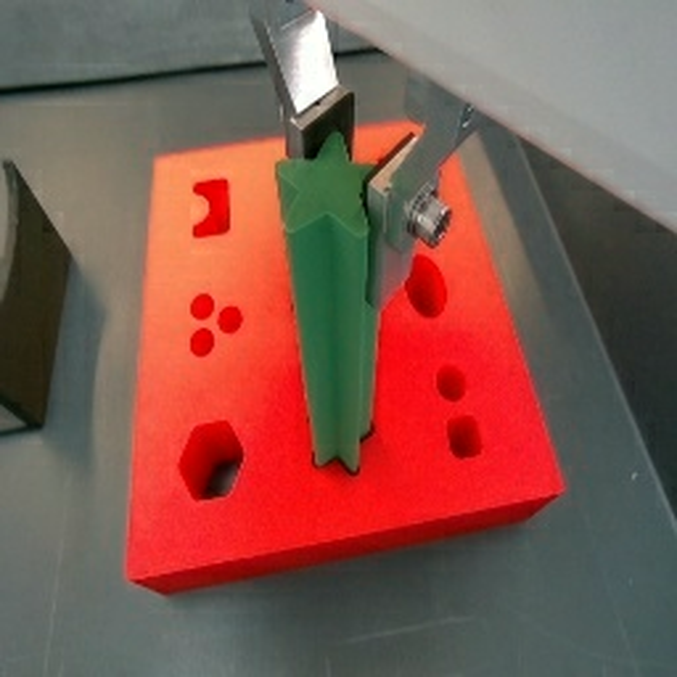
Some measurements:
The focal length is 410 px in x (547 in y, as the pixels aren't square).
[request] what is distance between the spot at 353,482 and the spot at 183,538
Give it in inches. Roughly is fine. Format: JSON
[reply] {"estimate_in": 4}
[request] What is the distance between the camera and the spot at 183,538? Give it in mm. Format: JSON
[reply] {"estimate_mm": 211}
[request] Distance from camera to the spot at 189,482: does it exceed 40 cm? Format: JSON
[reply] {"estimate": false}
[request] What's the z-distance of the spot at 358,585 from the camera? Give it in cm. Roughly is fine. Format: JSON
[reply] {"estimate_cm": 25}
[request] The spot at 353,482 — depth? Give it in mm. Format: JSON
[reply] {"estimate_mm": 221}
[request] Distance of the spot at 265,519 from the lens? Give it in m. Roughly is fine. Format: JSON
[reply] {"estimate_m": 0.21}
